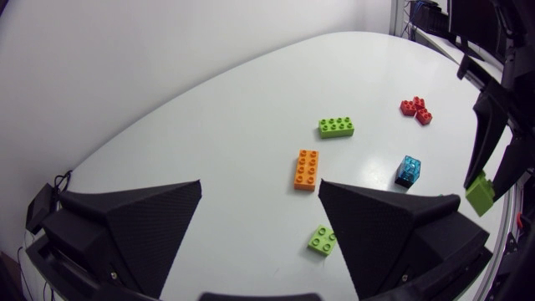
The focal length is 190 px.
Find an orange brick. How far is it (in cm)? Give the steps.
Pixel: (306, 170)
Edge pixels: (296, 169), (316, 171)
Span in pixels = sqrt((316 - 296)**2 + (171 - 169)**2) = 20 px
Physical span ~ 3.1 cm
Distance = focal length * physical span / span in pixels = 190 * 3.1 / 20 = 29.4 cm
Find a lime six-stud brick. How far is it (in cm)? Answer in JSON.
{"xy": [335, 126], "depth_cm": 32.1}
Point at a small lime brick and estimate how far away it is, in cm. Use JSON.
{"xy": [320, 241], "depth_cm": 19.9}
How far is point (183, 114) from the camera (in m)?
0.466
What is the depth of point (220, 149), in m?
0.362
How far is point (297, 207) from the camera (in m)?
0.257
